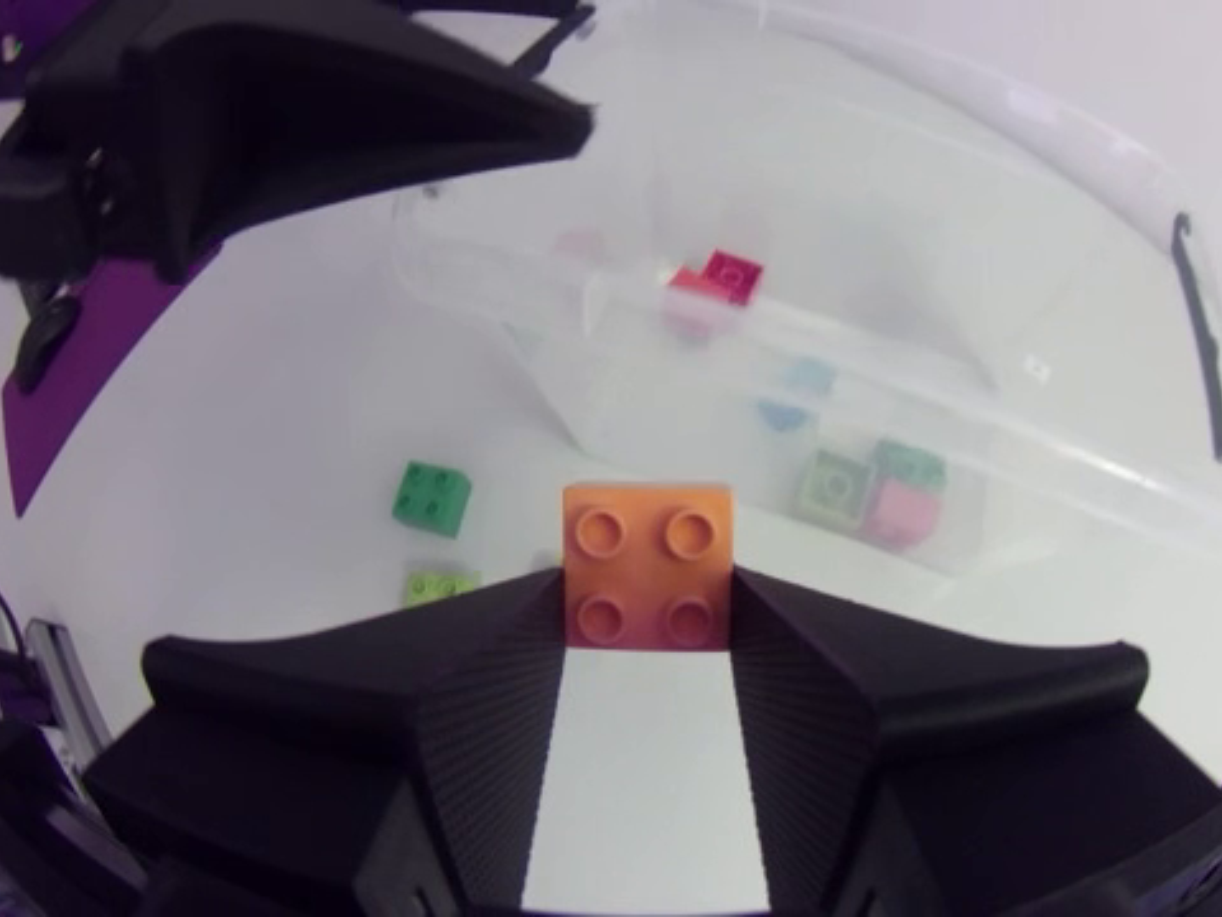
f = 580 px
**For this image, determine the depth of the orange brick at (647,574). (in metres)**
About 0.101 m.

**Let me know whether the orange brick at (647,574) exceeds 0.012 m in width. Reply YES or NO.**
YES.

